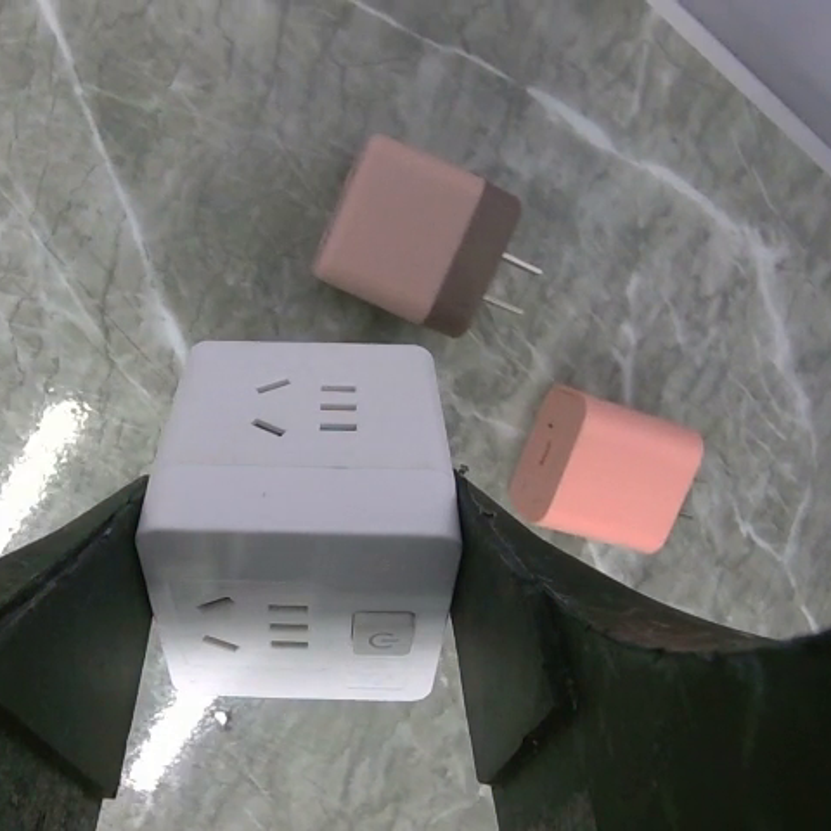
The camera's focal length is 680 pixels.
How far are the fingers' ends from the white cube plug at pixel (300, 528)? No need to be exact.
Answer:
3 cm
